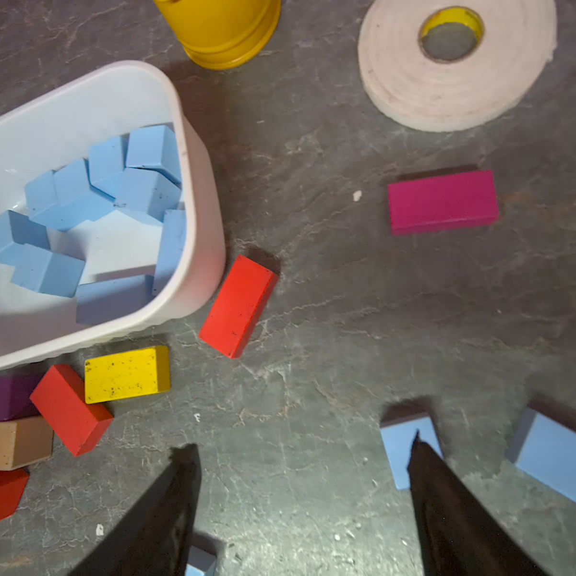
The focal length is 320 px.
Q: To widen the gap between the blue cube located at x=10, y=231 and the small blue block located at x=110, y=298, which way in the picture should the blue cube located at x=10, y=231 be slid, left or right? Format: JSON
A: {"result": "left"}
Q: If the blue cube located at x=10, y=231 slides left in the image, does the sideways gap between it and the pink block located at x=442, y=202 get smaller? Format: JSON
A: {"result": "no"}
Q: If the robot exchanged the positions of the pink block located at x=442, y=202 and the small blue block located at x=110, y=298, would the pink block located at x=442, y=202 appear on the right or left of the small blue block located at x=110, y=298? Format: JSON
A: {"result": "left"}
